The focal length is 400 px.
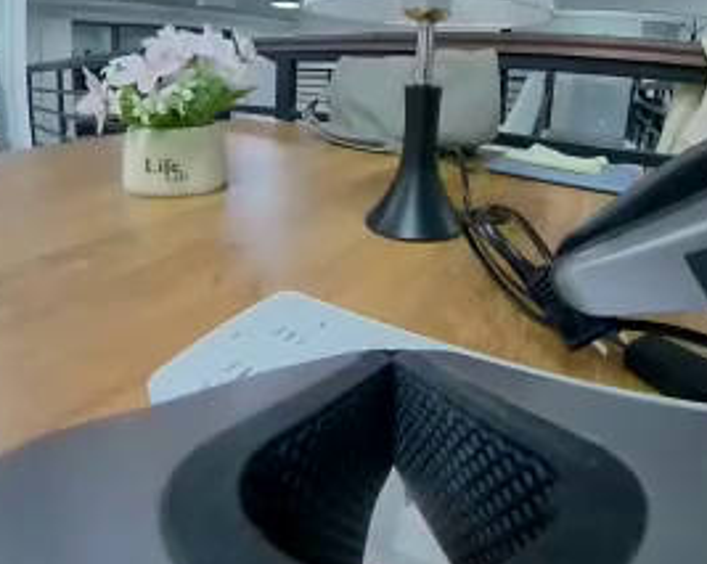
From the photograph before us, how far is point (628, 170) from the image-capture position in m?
0.532

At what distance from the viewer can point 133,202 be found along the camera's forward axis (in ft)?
1.364

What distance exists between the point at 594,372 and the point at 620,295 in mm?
91

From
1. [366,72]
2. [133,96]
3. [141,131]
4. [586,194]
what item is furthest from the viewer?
[366,72]

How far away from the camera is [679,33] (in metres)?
3.509

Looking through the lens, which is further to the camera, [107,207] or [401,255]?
[107,207]

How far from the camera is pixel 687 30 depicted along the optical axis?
3.423 m

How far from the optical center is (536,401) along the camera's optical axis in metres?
0.082

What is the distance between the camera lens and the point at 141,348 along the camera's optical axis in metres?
0.220

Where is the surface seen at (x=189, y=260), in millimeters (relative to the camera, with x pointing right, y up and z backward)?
(-128, 13, -311)

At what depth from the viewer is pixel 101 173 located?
510 millimetres

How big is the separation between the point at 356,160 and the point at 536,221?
0.316 meters

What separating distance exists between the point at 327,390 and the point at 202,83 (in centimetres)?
39.4

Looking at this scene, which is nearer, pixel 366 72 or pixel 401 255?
pixel 401 255

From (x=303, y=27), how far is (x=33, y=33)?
3965 millimetres

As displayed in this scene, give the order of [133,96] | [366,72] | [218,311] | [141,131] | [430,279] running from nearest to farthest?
[218,311] → [430,279] → [133,96] → [141,131] → [366,72]

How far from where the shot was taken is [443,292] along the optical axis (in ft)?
0.905

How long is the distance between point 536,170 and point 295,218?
0.376 metres

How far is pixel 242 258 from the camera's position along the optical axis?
1.038 ft

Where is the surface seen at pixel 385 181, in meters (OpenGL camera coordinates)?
(0.041, 0.130, -0.512)

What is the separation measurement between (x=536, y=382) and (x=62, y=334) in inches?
9.89

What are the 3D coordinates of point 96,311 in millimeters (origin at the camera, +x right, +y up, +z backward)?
(-163, -26, -246)
